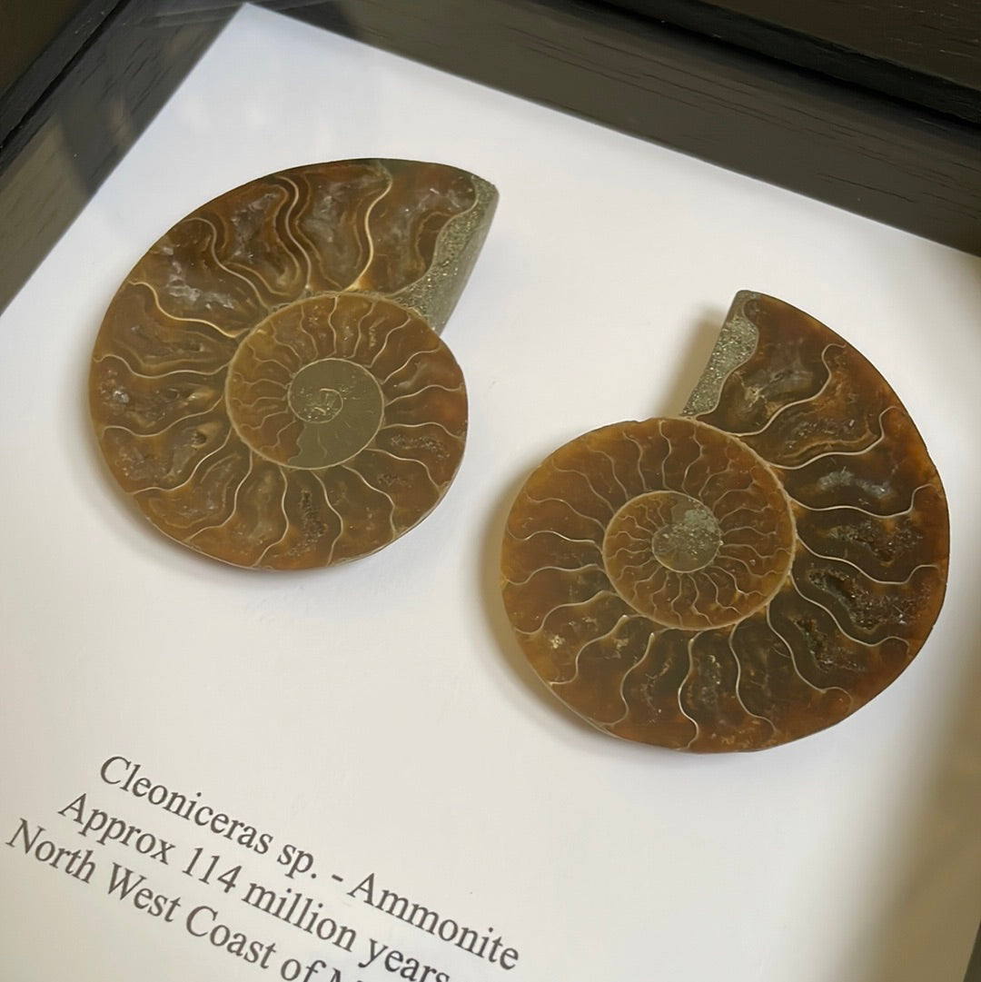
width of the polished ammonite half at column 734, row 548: 5 centimeters
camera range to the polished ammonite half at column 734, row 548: 20 centimeters
